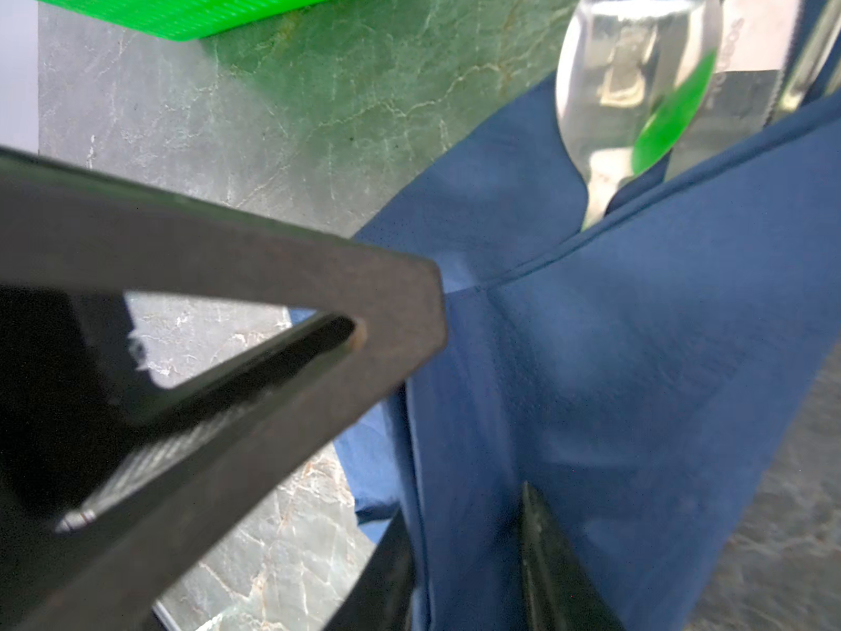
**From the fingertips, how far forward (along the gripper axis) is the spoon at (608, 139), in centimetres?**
3.4 cm

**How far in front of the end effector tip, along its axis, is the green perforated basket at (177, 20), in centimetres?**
13.9 cm

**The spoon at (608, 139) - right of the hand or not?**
yes

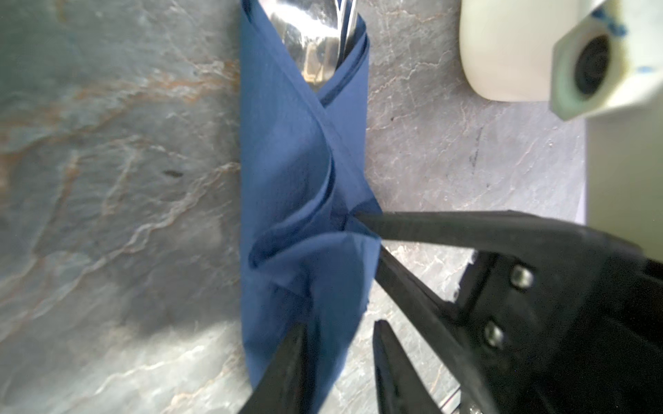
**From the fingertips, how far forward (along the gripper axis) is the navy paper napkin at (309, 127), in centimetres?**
3.6 cm

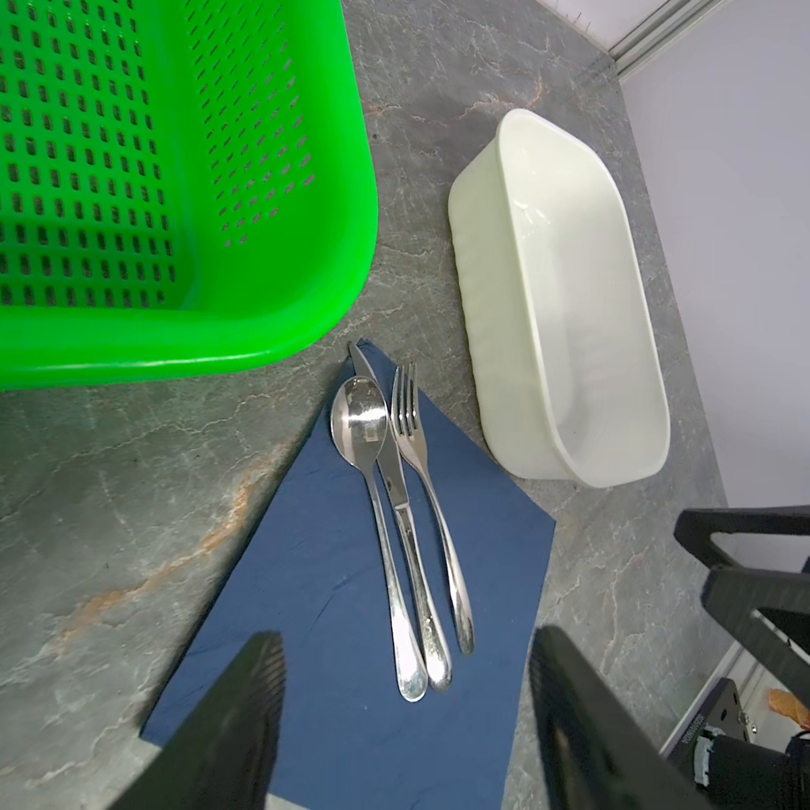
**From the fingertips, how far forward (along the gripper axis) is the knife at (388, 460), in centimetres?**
16.2 cm

